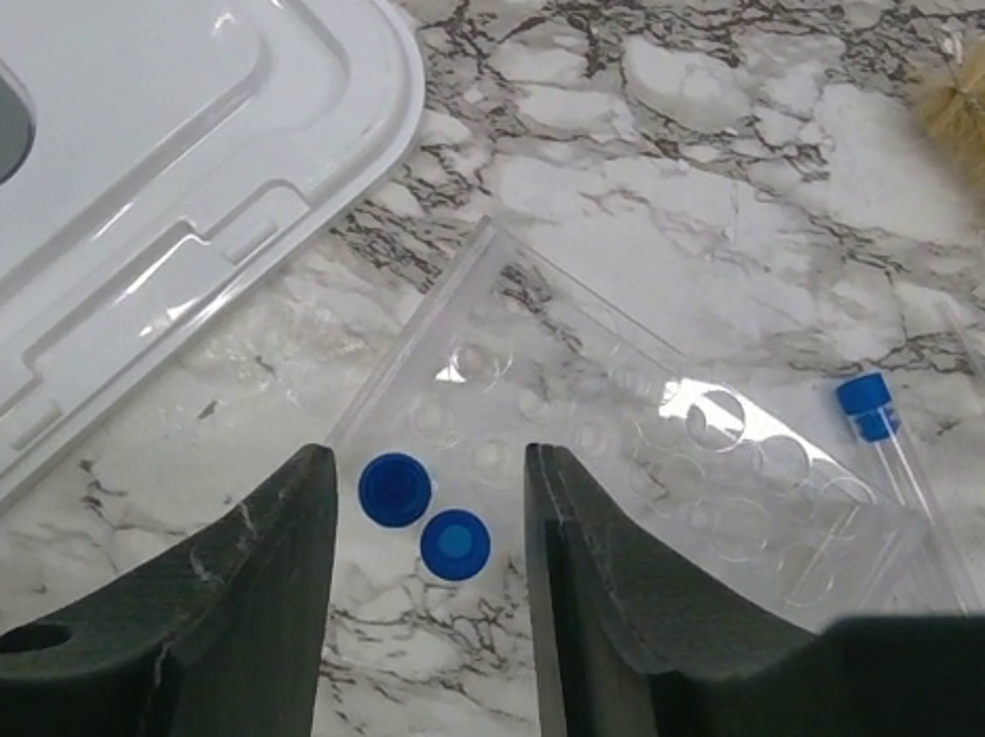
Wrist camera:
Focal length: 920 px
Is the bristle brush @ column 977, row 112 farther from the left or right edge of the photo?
Left.

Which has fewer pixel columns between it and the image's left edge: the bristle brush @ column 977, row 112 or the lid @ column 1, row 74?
The lid.

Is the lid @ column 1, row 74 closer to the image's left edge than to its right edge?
Yes.

